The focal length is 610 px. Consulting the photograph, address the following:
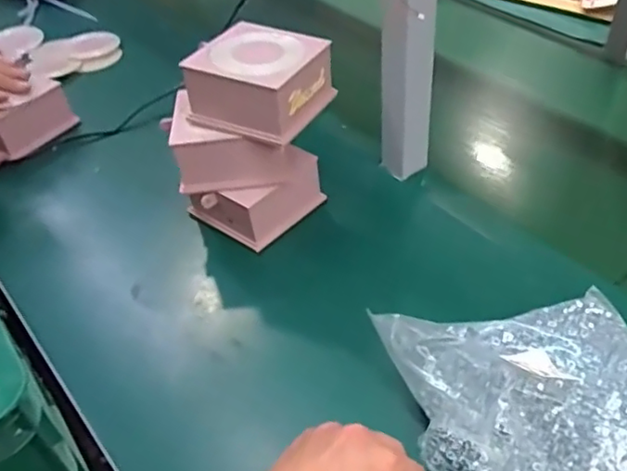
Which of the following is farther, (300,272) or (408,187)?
(408,187)

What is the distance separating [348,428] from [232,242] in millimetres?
304

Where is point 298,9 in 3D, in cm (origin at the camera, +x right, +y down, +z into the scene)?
(-1.9, -31.8, 90.9)

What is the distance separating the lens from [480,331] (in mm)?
479

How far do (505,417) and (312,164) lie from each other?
0.330 meters

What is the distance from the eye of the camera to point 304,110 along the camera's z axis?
0.586 meters

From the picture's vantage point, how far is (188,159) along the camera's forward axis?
1.984 ft

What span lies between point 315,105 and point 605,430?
382mm

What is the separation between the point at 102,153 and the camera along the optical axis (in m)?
0.799

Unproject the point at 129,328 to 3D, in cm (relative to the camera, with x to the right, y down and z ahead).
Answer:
(-17.3, 8.9, 59.0)

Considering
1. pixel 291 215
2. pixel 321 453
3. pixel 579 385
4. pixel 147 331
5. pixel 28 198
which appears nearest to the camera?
pixel 321 453

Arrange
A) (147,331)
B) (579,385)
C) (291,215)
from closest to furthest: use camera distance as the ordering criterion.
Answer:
(579,385) → (147,331) → (291,215)

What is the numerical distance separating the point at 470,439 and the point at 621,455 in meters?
0.104

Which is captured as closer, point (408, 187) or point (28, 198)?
point (408, 187)

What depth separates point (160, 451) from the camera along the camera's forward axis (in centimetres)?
54.0

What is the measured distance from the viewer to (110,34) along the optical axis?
40.35 inches

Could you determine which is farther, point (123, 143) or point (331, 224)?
point (123, 143)

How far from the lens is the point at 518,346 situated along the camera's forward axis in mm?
469

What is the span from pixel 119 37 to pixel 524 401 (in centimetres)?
84.0

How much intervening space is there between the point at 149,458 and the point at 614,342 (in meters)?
0.405

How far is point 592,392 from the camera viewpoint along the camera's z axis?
1.383 ft

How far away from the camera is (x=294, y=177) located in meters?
0.633

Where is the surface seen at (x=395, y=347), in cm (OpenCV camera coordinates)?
(6.3, 8.6, 45.9)
